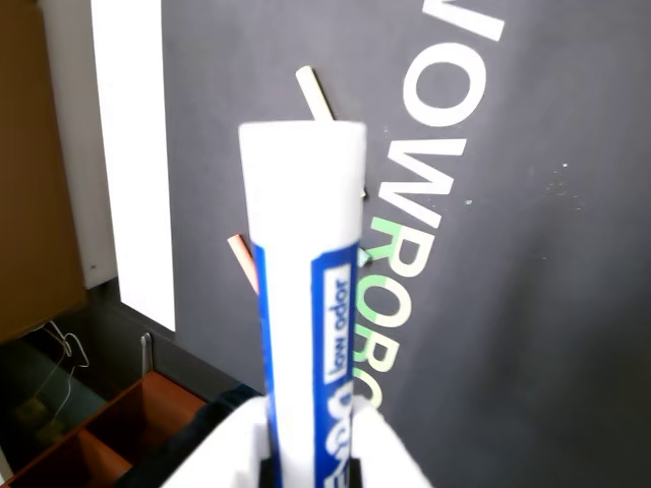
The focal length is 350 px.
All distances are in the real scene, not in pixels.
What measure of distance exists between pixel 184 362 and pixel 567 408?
1.734 m

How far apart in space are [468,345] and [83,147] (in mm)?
428

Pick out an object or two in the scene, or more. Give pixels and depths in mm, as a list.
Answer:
- dark mat [529, 306]: 196 mm

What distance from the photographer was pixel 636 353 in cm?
17.9

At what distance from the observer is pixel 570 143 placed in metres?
0.163

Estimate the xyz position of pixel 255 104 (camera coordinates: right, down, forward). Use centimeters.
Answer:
(-4.4, -9.5, 23.1)

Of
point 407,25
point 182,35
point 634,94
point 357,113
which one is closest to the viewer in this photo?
point 634,94

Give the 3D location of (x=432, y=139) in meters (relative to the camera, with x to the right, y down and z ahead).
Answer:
(0.058, -0.059, 0.190)

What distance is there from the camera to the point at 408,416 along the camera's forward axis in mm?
263

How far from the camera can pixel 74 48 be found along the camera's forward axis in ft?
1.016

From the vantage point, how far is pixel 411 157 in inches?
7.79

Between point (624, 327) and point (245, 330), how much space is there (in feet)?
0.860

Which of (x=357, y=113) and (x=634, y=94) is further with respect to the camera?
(x=357, y=113)

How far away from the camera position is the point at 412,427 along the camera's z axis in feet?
0.868

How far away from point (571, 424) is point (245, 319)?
241 millimetres

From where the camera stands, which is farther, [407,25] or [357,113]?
[357,113]

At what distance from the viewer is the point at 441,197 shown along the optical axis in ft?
0.649

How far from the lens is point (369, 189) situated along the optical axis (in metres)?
0.216
